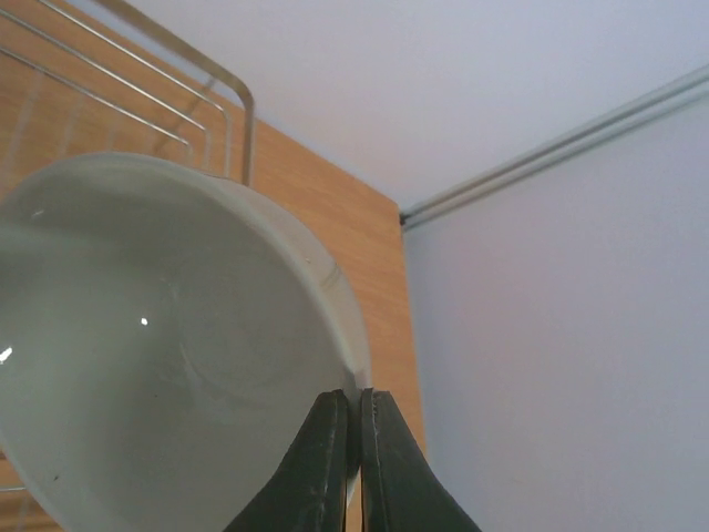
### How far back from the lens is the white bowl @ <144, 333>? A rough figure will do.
16 centimeters.

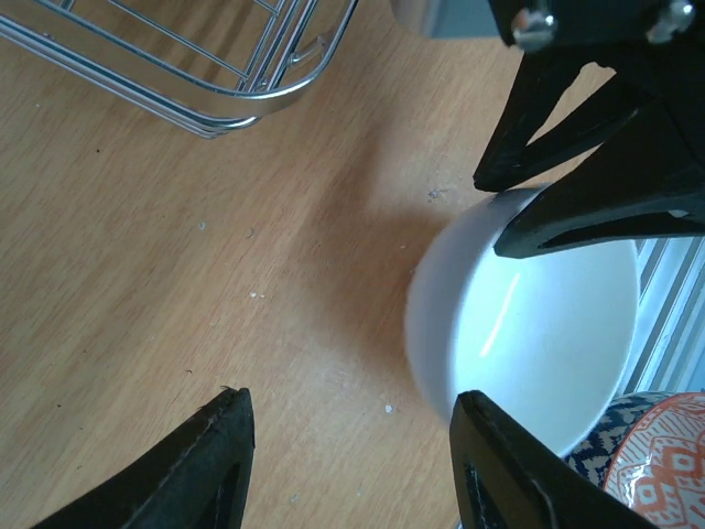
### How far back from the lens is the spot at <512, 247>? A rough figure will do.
15 centimeters.

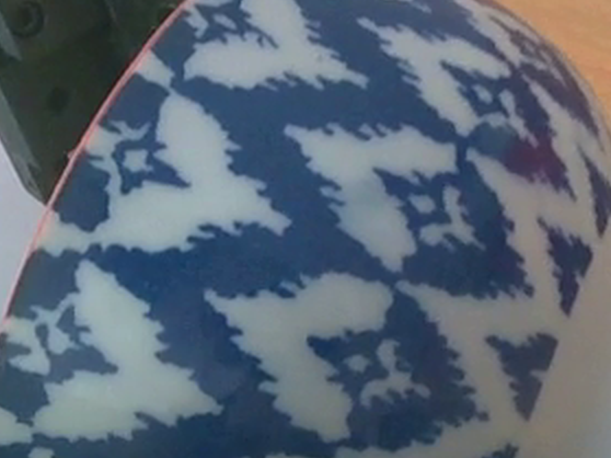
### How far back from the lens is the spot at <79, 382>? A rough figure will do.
7 centimeters.

